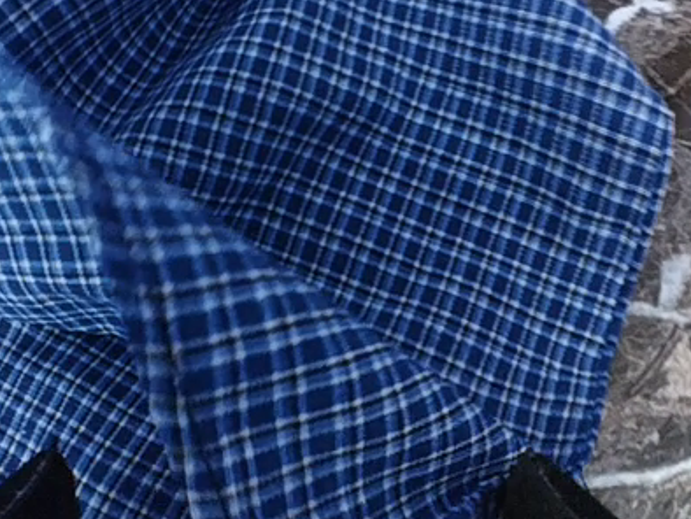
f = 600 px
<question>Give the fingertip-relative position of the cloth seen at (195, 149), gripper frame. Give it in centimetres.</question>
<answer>It needs 2 cm to the left, 4 cm up and 5 cm forward.</answer>
